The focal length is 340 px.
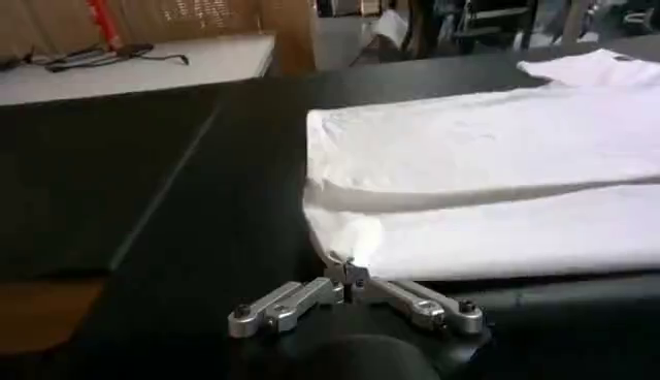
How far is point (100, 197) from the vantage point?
0.407m

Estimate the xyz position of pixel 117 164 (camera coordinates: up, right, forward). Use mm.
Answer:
(36, -296, 475)

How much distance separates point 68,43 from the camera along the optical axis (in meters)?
1.431

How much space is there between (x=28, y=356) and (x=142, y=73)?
84.6 centimetres

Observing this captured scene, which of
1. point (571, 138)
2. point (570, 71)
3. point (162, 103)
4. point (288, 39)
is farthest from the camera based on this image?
point (288, 39)

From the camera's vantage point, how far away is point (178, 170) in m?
0.441

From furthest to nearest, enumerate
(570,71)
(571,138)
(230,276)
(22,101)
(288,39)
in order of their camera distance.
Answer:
(288,39), (22,101), (570,71), (571,138), (230,276)

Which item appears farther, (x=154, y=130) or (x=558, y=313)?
(x=154, y=130)

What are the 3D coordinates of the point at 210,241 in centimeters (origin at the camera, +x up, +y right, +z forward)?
(-4.8, -11.0, 32.2)

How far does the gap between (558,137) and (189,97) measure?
0.624m

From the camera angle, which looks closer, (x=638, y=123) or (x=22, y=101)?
(x=638, y=123)

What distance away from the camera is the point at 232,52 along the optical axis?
3.270 ft

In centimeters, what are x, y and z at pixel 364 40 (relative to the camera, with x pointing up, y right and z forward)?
(178.1, 44.1, 404.8)

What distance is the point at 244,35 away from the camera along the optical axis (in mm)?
1188

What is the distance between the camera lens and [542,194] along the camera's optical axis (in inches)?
11.68

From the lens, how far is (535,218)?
25.4cm

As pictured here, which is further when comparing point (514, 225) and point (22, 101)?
point (22, 101)

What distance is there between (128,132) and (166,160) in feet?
0.512

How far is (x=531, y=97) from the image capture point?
1.528 ft

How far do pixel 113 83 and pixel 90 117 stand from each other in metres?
0.274

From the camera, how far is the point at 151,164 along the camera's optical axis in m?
0.463

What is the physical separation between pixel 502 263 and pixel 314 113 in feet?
1.133

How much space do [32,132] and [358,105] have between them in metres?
0.587
